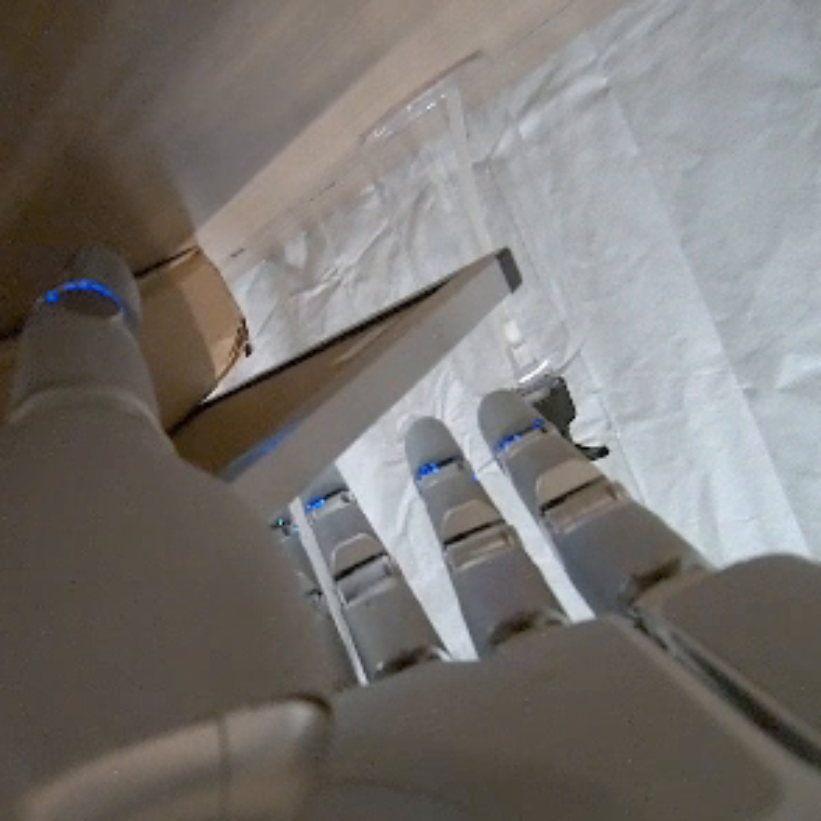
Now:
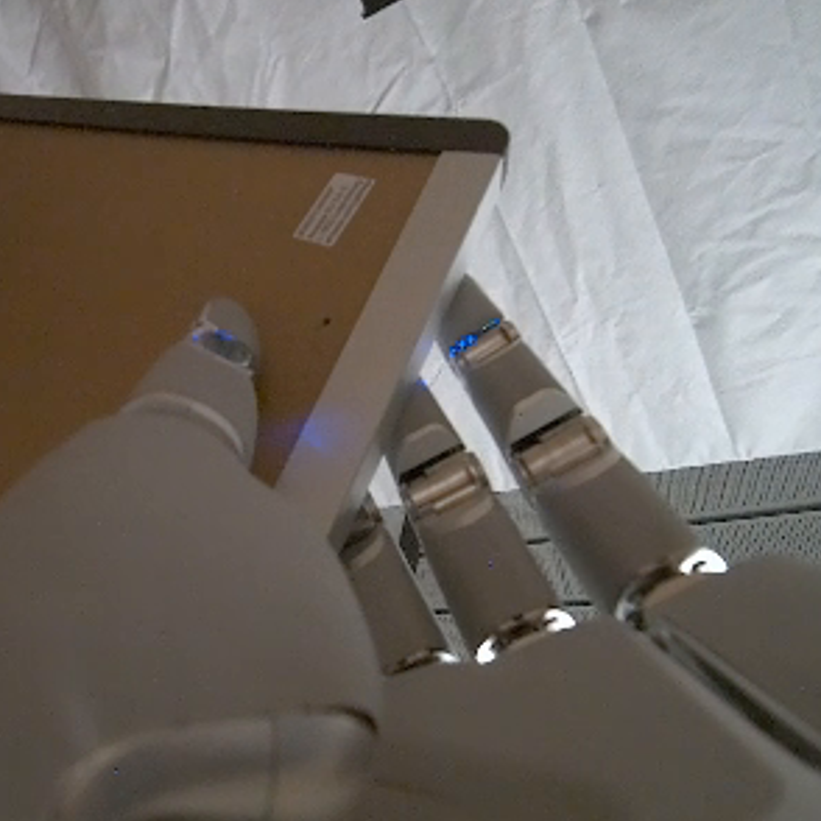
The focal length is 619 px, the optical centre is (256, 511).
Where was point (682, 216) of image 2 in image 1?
out of view
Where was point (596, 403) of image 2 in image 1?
hidden
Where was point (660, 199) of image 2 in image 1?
[817, 544]
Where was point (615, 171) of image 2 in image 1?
[770, 511]
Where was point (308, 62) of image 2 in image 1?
[486, 374]
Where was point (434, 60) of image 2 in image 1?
[598, 393]
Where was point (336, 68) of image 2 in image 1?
[510, 382]
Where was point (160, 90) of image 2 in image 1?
hidden
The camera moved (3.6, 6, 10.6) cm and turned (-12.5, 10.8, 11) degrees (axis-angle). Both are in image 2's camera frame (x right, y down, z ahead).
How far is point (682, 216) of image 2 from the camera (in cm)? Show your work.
Same point in image 1: out of view, so can't triangulate
Estimated depth ≈ 57.9 cm
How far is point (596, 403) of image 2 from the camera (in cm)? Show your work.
Same point in image 1: hidden, so can't triangulate
Estimated depth ≈ 75.5 cm
